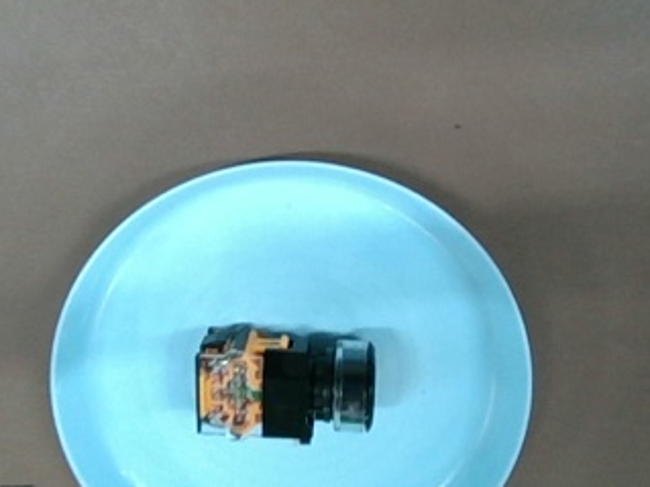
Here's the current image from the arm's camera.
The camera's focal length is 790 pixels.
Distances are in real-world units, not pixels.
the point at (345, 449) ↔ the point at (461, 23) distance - 7 inches.
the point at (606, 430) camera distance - 13 inches.
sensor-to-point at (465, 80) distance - 12 inches.
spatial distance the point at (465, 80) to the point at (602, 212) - 3 inches.
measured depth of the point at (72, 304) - 12 inches.
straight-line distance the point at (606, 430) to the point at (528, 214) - 4 inches.
